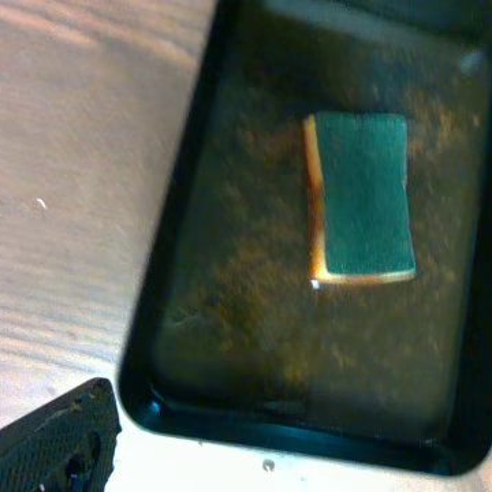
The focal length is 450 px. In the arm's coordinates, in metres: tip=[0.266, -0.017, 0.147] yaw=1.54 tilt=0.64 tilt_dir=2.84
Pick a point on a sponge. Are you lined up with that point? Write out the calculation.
Sponge: at (354, 142)
Where the gripper would land if lowered vertically: (254, 351)
Error right in the image ≈ 0.049 m
Error up in the image ≈ 0.112 m
Image right, in the arm's axes = (cos(yaw), sin(yaw)) = (cos(1.54), sin(1.54)) = (0.031, 1.000)
Image up, in the arm's axes = (-sin(yaw), cos(yaw)) = (-1.000, 0.031)
Move = error right · image right + error up · image up = 0.049 · (0.031, 1.000) + 0.112 · (-1.000, 0.031) = (-0.110, 0.052) m
Target = tip + move = (0.266, -0.017) + (-0.110, 0.052) = (0.156, 0.035) m
Length of the move = √((-0.110)² + 0.052²) = 0.122 m
Lined up (within 0.02 m)? 0.122 ≥ 0.02, so no
